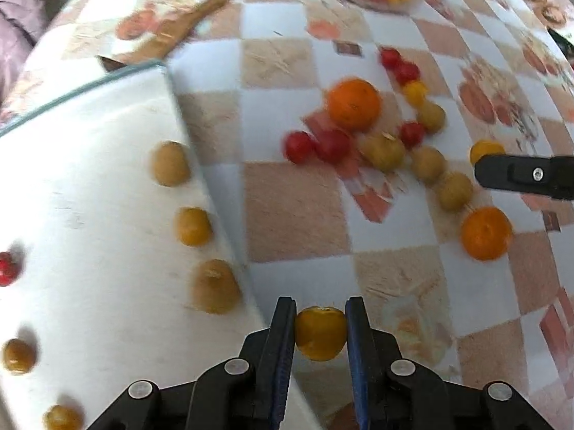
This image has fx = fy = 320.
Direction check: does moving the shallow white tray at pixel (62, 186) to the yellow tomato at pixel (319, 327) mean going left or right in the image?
Right.
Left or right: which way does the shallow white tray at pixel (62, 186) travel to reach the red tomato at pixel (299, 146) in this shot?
Right.
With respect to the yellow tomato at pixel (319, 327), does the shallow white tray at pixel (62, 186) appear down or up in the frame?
Up.
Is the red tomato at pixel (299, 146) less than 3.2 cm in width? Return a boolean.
True
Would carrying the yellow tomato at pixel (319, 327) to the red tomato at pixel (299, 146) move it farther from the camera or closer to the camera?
Farther.
